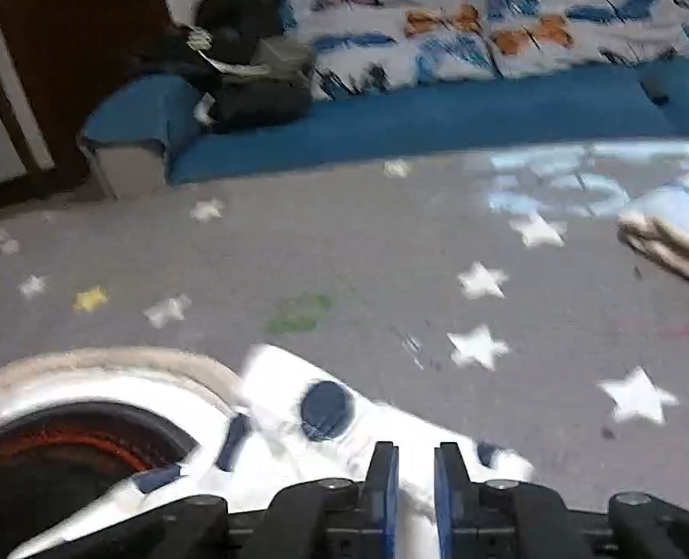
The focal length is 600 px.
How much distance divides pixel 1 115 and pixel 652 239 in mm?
2938

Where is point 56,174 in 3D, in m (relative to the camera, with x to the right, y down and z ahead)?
(-1.395, -0.514, 2.638)

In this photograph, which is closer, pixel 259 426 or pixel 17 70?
pixel 259 426

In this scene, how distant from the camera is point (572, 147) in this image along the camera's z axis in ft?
1.233

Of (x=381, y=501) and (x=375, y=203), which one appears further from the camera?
(x=375, y=203)

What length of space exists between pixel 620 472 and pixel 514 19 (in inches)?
61.76

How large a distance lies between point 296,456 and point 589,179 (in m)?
0.254

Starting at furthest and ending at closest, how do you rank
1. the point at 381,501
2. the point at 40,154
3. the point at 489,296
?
the point at 40,154, the point at 489,296, the point at 381,501

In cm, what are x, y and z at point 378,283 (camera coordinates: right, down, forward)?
(1.7, 0.2, 30.6)

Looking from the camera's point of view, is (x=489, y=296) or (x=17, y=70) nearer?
(x=489, y=296)

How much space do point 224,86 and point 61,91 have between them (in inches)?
59.35

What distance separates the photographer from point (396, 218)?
1.160 feet

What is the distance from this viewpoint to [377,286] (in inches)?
11.97

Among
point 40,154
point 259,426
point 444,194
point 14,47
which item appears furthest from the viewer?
point 40,154

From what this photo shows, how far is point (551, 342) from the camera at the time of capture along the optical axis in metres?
0.243

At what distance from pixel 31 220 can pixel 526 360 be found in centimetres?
49.1

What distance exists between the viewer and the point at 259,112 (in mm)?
1438

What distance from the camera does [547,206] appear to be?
1.071 feet

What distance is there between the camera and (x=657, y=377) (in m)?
0.211

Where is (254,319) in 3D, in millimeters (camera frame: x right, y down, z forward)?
(-47, 20, 310)

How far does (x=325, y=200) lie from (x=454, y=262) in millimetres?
121

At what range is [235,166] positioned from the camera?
1325 millimetres

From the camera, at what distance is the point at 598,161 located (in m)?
0.353
